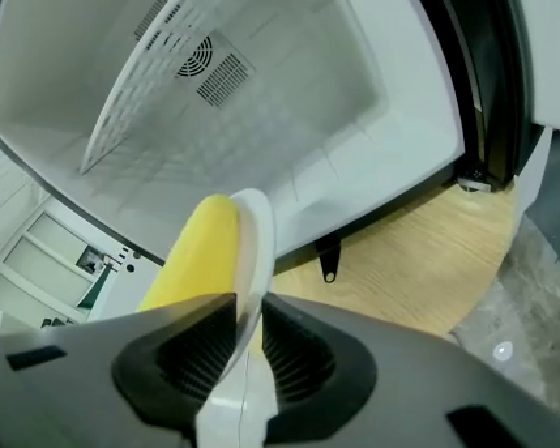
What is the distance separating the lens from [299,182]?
29.8 cm

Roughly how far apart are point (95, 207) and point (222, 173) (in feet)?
0.821

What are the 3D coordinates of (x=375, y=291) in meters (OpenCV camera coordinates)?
(0.103, 0.073, 0.203)

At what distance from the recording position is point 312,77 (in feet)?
0.879

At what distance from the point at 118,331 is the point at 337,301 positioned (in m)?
0.218

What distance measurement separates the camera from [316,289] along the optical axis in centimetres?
25.0

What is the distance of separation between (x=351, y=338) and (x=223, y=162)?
37.5 cm

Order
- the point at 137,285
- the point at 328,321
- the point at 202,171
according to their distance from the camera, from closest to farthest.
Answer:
1. the point at 328,321
2. the point at 202,171
3. the point at 137,285

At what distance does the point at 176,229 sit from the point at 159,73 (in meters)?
0.231

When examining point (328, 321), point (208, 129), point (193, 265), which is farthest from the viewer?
point (208, 129)

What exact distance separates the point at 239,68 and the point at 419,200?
318 mm

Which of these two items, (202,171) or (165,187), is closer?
(165,187)

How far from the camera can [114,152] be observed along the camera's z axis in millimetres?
235

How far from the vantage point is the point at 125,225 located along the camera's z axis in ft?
0.721

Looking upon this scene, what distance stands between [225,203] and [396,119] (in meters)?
0.240

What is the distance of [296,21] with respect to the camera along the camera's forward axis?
203 mm

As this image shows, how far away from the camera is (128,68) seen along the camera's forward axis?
11.0 cm

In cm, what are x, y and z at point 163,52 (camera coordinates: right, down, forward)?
(-11.9, -18.2, 14.2)

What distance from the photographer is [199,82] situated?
0.259 meters

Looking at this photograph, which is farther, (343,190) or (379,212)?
(343,190)

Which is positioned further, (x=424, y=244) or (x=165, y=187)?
(x=165, y=187)

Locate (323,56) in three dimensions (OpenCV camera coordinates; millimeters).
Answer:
(75, -253, 243)

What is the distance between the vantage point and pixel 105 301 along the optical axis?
1.675 meters
